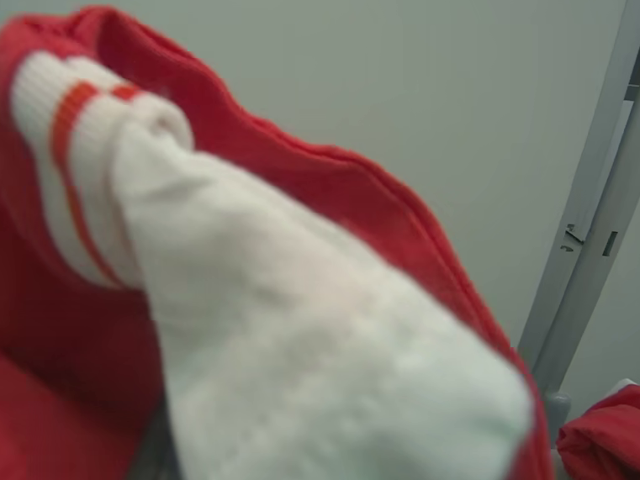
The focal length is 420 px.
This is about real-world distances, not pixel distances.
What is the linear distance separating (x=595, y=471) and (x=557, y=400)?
0.376 metres

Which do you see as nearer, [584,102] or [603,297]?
[584,102]

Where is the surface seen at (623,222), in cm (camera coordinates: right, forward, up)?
(39.3, 60.9, 2.5)

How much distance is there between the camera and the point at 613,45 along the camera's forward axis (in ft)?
1.767

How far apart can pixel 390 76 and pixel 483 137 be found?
14.4cm

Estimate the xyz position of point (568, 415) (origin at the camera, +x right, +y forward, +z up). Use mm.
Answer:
(371, 704, -265)

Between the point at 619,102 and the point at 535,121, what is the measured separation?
99 mm

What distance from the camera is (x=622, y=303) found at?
0.643 meters

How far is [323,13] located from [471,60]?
0.634ft

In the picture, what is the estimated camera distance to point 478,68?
0.545 metres

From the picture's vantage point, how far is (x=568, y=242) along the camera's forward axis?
62.3cm

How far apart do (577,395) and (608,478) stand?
394 mm

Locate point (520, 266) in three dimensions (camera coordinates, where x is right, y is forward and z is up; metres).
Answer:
(0.275, 0.633, -0.035)

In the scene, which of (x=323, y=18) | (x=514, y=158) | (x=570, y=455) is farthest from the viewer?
(x=514, y=158)

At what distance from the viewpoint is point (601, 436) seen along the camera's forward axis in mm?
334

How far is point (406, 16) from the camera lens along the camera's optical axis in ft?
1.706

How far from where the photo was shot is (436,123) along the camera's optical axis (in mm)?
570

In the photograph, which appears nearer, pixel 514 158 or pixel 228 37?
pixel 228 37

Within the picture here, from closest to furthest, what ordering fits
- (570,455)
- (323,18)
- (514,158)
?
1. (570,455)
2. (323,18)
3. (514,158)

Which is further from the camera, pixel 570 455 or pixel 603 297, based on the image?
pixel 603 297

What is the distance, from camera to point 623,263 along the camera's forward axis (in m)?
0.625

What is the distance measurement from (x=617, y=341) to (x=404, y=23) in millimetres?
535

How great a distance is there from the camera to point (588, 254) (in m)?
0.629
